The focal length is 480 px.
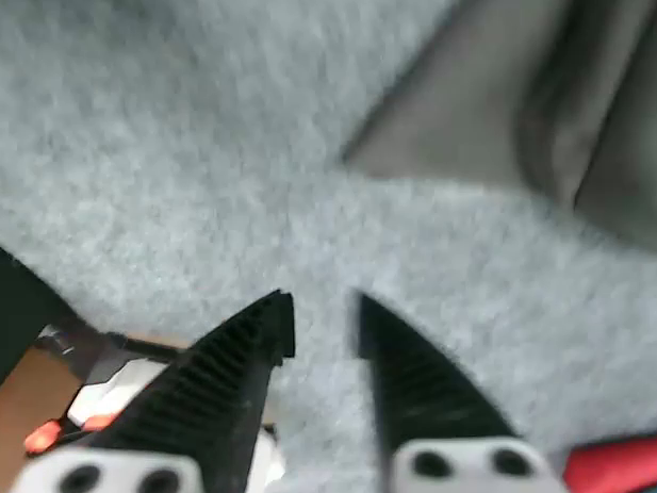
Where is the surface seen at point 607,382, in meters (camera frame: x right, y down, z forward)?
(0.117, 0.057, 0.205)

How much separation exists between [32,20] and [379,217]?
4.66 inches

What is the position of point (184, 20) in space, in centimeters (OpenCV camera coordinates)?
(-3.9, -6.1, 13.1)

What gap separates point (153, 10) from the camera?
130 mm

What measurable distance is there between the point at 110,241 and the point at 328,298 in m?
0.086

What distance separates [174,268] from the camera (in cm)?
19.0

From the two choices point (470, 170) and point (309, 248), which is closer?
point (470, 170)

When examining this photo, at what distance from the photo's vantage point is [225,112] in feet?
0.482

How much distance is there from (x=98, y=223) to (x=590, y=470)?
0.773 ft

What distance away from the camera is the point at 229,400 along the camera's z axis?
94 millimetres

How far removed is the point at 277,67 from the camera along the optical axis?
0.137m

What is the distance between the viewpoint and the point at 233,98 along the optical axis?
0.144 m

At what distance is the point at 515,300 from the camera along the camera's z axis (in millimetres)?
183

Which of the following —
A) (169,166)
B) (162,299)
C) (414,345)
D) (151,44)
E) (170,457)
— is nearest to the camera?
(170,457)

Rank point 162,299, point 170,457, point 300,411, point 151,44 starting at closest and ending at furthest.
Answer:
point 170,457 → point 151,44 → point 162,299 → point 300,411

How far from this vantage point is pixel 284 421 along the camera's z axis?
0.247 meters

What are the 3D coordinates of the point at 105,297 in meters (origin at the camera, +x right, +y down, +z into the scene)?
(-0.094, 0.022, 0.205)

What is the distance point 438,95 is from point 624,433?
0.189 m

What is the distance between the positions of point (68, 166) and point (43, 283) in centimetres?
6.0

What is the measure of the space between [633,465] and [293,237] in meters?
0.179

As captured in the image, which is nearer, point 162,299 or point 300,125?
point 300,125

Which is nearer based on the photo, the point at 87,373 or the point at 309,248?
the point at 309,248

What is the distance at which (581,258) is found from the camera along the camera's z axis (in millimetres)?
167
